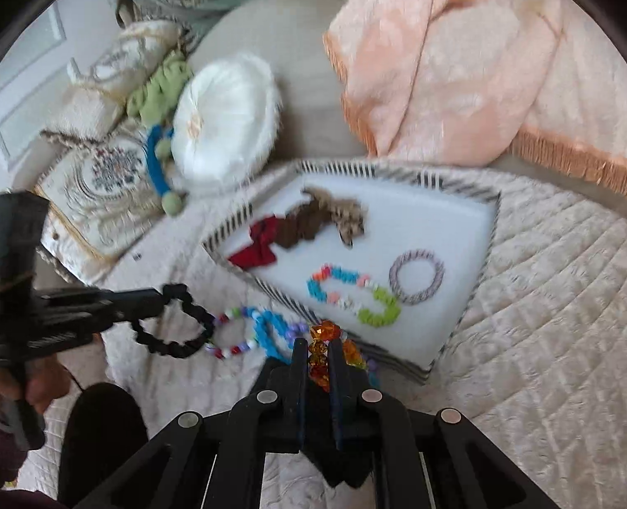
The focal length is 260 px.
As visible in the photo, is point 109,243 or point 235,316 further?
point 109,243

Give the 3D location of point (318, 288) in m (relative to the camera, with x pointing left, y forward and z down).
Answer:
(-0.005, 0.251, 0.033)

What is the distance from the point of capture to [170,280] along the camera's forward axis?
1.186 ft

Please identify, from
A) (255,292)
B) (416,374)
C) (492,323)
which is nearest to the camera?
(416,374)

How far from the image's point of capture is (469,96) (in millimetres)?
273

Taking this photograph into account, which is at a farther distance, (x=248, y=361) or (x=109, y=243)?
(x=109, y=243)

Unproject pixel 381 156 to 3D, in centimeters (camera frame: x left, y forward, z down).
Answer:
(-12.7, 44.7, -18.8)

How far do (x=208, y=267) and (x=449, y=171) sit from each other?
409 mm

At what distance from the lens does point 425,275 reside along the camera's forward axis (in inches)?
8.90

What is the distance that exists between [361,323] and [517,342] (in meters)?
0.14

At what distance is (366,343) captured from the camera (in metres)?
0.16

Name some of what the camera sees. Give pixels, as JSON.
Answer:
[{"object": "orange bead bracelet", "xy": [324, 347]}]

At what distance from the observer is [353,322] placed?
0.22 meters

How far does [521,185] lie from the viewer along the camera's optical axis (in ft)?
0.93

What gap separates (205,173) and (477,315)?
0.58 meters

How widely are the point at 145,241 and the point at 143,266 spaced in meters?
0.15

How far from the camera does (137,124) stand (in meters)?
0.63

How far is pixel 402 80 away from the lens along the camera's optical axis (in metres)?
0.33
